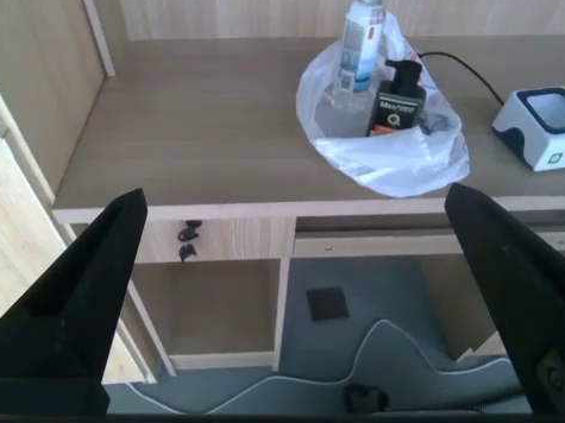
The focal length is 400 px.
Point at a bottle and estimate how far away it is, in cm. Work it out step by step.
Location: (365, 17)
Endpoints: (341, 49), (377, 56)
Size in the image = sqrt((377 - 341)^2 + (56 - 49)^2) = 37 px
Physical size ≈ 5.2 cm
Depth = focal length * physical size / size in the image = 400 * 5.2 / 37 = 56.2 cm
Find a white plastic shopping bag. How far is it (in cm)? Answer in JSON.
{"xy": [405, 163], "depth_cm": 46.8}
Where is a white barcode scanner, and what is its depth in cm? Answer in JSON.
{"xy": [547, 127], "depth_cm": 52.4}
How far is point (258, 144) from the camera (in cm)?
57.1
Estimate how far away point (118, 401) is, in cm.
95.8
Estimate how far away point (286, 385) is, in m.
0.987
